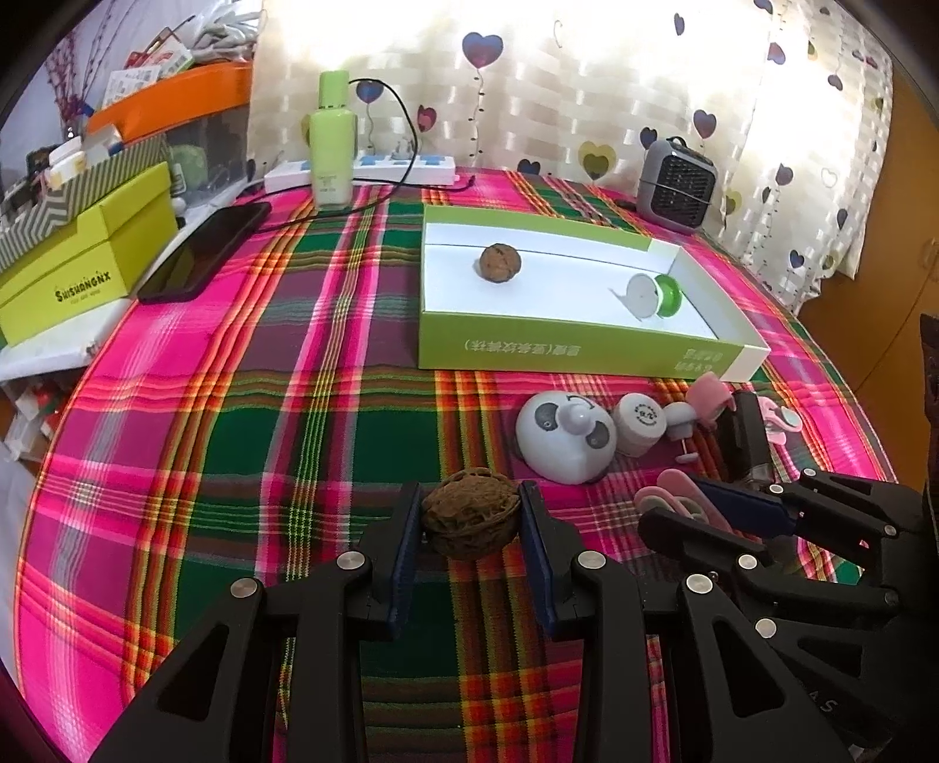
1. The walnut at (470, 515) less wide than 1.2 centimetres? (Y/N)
N
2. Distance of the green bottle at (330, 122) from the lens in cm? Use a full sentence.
By my estimate, the green bottle at (330, 122) is 24.8 centimetres from the camera.
